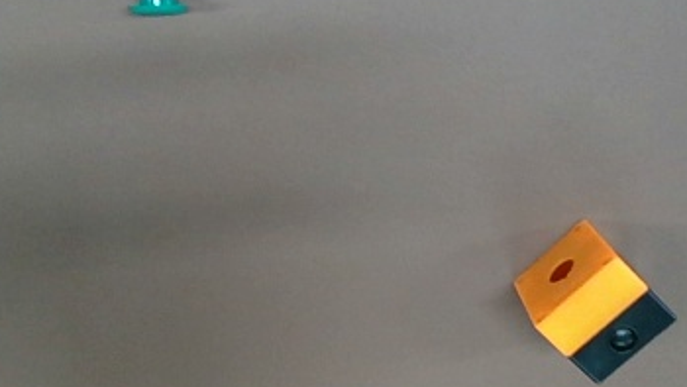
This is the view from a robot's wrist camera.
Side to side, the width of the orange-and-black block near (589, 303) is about 9.2 cm.
